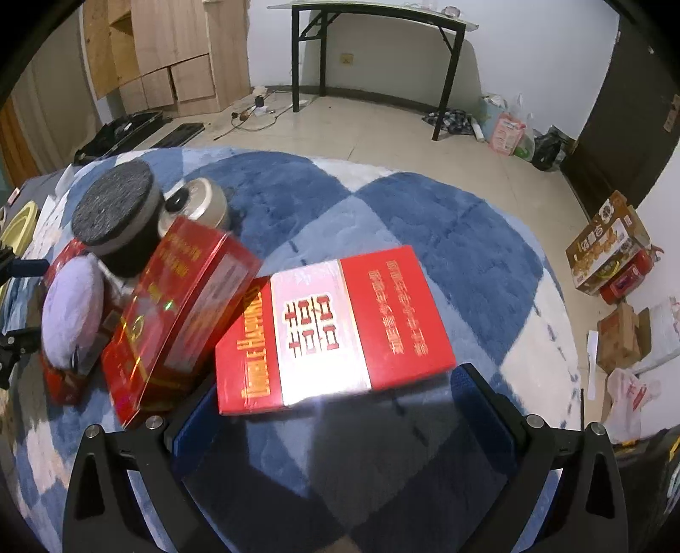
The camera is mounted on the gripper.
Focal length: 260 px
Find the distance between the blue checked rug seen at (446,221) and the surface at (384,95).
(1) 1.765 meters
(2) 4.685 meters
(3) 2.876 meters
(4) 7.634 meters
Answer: (1)
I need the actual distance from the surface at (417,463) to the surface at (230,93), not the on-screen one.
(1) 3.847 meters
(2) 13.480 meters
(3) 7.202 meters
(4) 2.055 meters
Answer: (4)
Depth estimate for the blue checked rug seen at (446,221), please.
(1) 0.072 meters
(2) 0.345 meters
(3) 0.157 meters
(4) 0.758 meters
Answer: (3)
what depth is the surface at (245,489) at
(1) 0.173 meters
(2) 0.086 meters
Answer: (2)
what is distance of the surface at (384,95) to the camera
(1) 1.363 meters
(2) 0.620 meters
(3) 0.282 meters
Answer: (1)
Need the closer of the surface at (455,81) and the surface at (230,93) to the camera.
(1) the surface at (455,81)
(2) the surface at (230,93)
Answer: (1)
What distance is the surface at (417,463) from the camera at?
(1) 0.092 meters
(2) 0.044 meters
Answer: (1)
